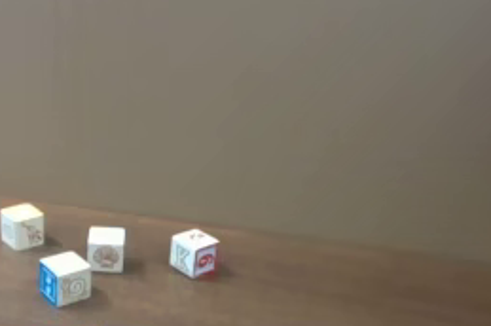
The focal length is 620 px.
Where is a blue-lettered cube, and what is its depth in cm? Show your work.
Position in the image: (65, 273)
Edges: (64, 253), (64, 306)
Size in pixels = 306 − 253 = 53 px
Real size ≈ 4.1 cm
Depth = focal length × real size / size in pixels = 620 × 4.1 / 53 = 48.0 cm
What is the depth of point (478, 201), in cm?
58.2
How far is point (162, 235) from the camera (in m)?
0.602
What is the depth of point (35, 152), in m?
0.637
